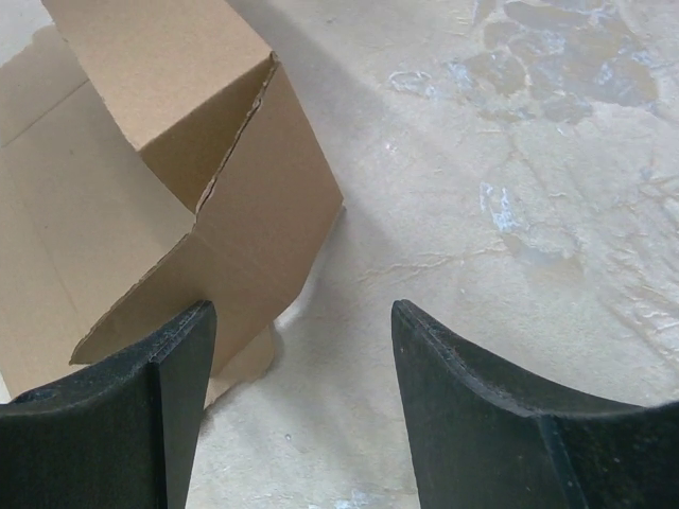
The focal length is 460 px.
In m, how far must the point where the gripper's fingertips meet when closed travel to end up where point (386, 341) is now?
0.06

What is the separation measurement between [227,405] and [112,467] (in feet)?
0.44

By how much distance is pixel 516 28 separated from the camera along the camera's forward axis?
8.97 inches

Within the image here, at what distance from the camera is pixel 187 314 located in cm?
12.4

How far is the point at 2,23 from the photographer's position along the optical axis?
0.31 m

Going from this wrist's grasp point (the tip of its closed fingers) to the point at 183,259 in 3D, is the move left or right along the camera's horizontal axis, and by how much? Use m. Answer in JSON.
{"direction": "left", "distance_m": 0.031}

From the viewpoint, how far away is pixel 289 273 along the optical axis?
17.5 centimetres

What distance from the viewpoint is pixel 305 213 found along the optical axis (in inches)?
6.80

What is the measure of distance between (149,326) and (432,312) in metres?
0.11

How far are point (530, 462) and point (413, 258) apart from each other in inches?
5.72

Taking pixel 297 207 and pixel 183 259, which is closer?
pixel 183 259

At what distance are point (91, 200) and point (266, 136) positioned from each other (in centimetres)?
16.0

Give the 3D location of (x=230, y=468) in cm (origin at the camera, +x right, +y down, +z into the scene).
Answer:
(-4.6, 9.0, 18.9)

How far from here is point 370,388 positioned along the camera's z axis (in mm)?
188

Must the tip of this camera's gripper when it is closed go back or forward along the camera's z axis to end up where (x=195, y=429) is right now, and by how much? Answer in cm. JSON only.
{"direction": "back", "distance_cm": 3.0}

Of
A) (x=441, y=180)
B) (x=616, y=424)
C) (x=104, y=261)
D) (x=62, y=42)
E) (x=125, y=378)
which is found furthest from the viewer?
(x=62, y=42)

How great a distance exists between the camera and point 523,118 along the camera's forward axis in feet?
0.70

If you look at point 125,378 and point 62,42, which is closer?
point 125,378

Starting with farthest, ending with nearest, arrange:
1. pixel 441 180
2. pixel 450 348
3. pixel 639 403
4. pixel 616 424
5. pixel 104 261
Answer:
1. pixel 104 261
2. pixel 441 180
3. pixel 639 403
4. pixel 450 348
5. pixel 616 424

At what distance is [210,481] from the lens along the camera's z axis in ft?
0.62

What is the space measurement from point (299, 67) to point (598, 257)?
0.17m

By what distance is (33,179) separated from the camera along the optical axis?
0.852 ft

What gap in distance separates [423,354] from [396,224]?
105 mm

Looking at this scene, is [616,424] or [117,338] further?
[117,338]

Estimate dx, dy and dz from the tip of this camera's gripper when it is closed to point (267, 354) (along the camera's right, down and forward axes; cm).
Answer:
(-1.9, 2.6, 5.0)

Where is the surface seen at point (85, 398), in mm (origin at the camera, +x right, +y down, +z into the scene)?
(-39, 22, 68)

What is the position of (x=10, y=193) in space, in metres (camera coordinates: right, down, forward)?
(-0.197, -0.037, 0.260)
